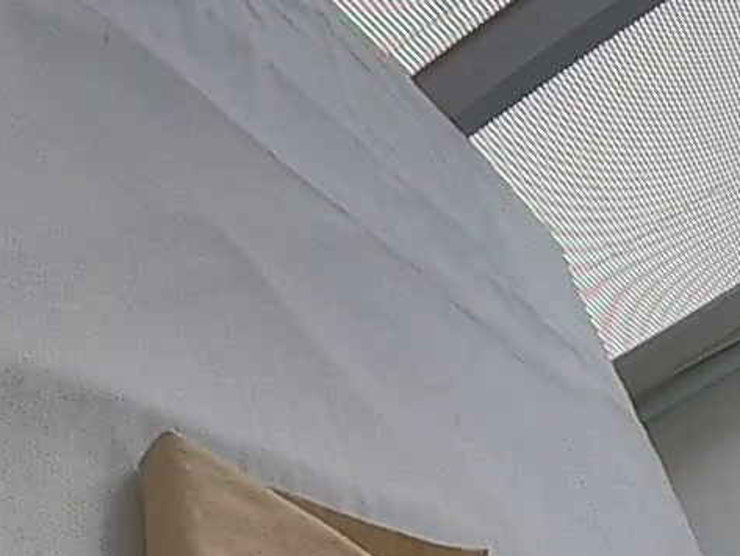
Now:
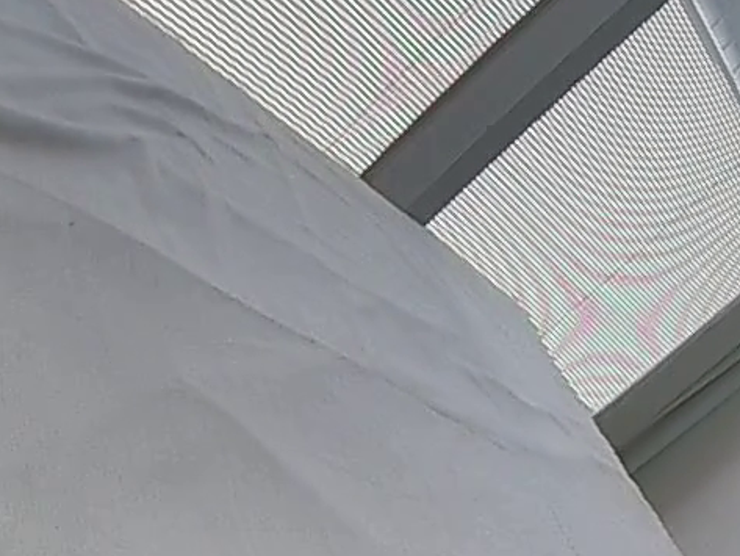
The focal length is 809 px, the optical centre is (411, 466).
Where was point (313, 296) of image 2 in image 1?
[348, 171]
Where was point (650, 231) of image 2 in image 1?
[695, 180]
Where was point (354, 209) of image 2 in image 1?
[397, 100]
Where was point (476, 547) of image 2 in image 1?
[483, 447]
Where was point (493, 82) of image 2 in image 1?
[559, 1]
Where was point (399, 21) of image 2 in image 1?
out of view
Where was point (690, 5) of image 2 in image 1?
out of view
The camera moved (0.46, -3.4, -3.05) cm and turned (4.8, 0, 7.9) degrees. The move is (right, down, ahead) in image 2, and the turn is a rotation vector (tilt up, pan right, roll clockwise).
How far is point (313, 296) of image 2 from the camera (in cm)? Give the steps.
In image 1: (348, 171)
Lens distortion: too large to triangulate
Estimated depth: about 73.5 cm
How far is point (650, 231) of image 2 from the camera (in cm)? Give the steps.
In image 1: (695, 180)
Lens distortion: too large to triangulate
Estimated depth: about 177.9 cm
